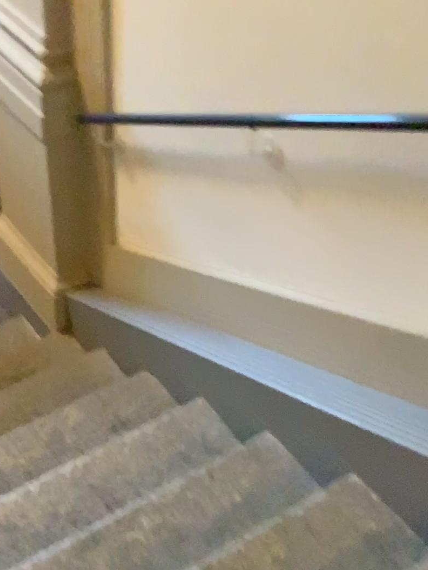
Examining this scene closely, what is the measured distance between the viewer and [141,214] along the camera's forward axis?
3087mm

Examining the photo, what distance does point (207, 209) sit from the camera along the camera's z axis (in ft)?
8.94

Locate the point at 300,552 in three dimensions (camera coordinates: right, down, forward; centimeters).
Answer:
(21, 63, 201)

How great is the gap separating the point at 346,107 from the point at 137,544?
1196 millimetres

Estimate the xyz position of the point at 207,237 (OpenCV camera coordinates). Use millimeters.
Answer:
(-23, -147, 2763)

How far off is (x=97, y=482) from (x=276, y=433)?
556mm

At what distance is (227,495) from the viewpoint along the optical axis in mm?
2360

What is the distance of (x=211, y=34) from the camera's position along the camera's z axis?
2.37 m

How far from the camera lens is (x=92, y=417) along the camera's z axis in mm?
2911

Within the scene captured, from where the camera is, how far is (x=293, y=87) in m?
2.15

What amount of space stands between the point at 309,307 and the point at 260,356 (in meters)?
0.26

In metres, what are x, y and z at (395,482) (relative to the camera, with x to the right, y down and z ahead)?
(0.44, 0.48, 2.09)

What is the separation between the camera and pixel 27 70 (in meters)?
3.18

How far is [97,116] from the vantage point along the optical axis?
10.0 feet

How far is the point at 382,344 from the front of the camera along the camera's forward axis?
86.5 inches
